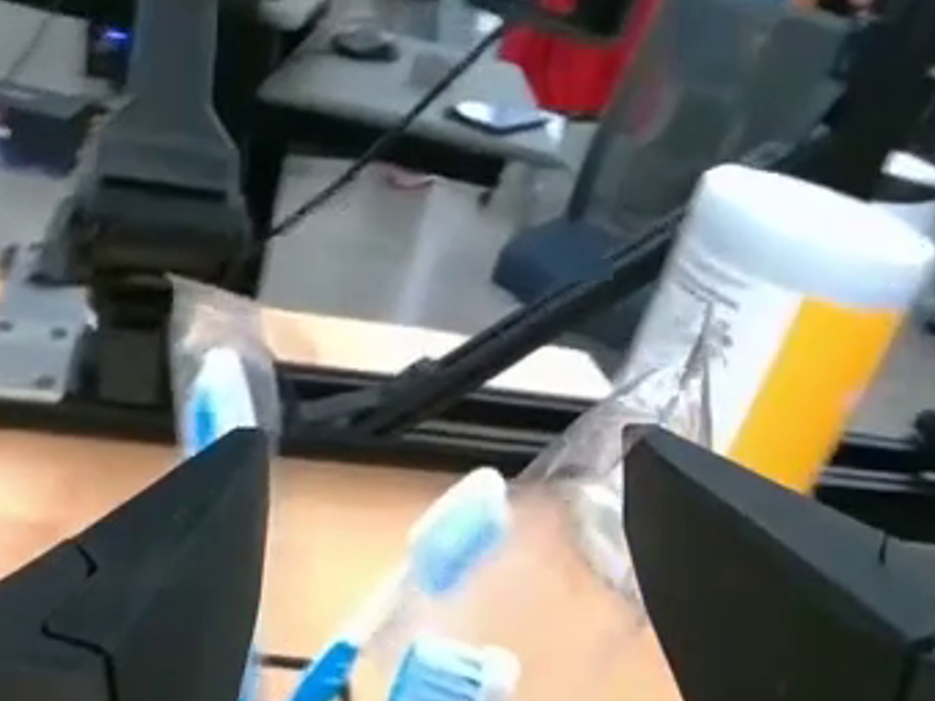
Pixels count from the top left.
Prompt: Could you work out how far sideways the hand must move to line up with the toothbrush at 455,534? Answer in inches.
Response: right 0.5

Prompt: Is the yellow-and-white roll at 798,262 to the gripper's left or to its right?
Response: right

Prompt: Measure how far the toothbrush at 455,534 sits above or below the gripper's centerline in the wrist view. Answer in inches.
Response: down 2.6

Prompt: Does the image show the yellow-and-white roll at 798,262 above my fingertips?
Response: yes

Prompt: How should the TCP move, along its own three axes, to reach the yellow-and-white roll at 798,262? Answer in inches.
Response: right 7.1, down 2.4, forward 10.6

